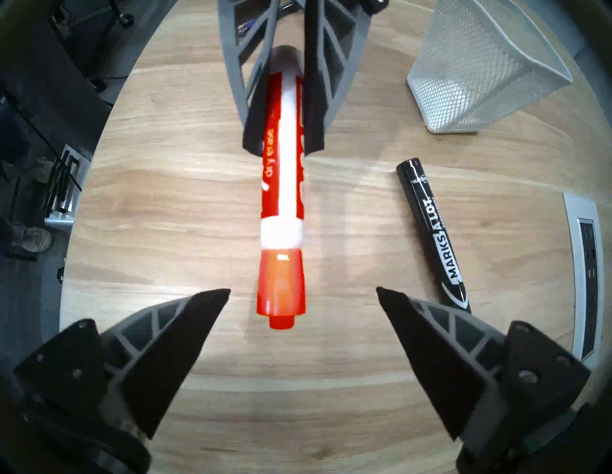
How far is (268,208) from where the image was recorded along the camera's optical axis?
0.085 m

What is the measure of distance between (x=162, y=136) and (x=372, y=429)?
276mm

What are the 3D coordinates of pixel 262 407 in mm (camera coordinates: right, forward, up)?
(-27, 142, -119)

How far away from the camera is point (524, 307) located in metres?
0.176

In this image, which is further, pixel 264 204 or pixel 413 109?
pixel 413 109

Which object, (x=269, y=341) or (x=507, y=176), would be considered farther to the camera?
(x=507, y=176)

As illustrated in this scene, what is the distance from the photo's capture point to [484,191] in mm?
195

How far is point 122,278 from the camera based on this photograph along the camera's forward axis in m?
0.150

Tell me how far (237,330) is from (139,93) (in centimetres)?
21.9

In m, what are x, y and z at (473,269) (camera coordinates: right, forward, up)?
(0.142, 0.178, -0.031)

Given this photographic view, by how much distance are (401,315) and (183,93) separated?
0.232m

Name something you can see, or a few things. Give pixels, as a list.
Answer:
- white mesh pen holder (479,65)

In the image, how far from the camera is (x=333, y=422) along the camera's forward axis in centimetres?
14.4

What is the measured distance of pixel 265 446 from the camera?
13.6cm

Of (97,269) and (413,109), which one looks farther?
(413,109)

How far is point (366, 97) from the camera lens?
7.95 inches

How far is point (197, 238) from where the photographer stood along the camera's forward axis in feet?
0.530

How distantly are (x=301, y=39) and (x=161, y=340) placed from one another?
0.273 metres
